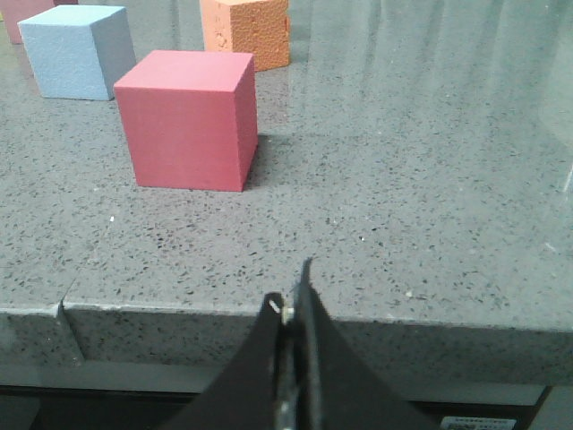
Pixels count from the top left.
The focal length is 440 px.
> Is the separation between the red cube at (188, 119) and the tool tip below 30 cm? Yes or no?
Yes.
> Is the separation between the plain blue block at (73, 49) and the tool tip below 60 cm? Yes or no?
Yes.
